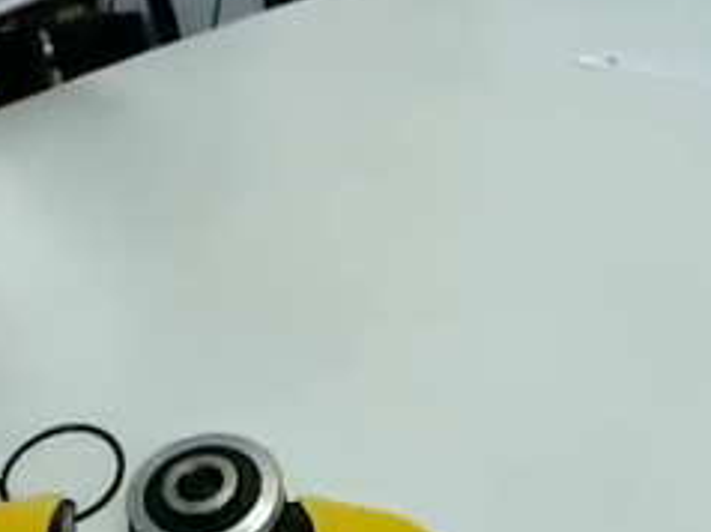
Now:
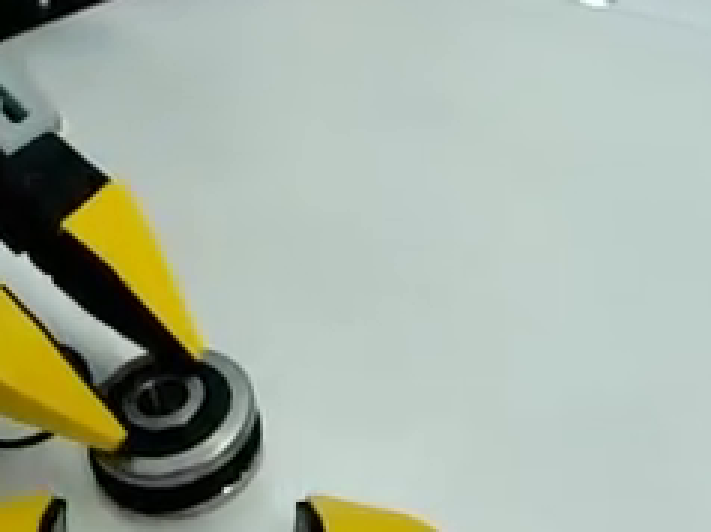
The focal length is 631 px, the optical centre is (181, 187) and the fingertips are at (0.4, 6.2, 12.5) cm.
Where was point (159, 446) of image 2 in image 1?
[194, 528]
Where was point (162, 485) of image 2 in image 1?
out of view
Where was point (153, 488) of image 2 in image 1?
out of view
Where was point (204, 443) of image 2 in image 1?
[236, 527]
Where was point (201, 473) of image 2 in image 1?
out of view
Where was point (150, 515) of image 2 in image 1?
out of view
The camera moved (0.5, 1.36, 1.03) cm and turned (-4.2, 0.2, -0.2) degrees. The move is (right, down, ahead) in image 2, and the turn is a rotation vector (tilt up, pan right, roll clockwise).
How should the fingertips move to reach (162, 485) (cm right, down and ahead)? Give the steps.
Same point in image 1: out of view, so can't triangulate
Estimated depth: about 13.1 cm
Right of the camera: about -0.4 cm
Down from the camera: about 6.7 cm
From the fingertips = (right, down, depth) - fingertips = (-0.4, 6.7, 13.1) - (0.4, 6.2, 12.5) = (-0.8, 0.5, 0.6) cm
Between the fingers? maybe
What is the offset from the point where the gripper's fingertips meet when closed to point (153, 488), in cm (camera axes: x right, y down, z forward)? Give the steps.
Same point in image 1: out of view, so can't triangulate
Estimated depth: about 13.2 cm
Right of the camera: about -0.6 cm
Down from the camera: about 6.9 cm
From the fingertips = (right, down, depth) - fingertips = (-0.6, 6.9, 13.2) - (0.4, 6.2, 12.5) = (-1.0, 0.7, 0.7) cm
Between the fingers? maybe
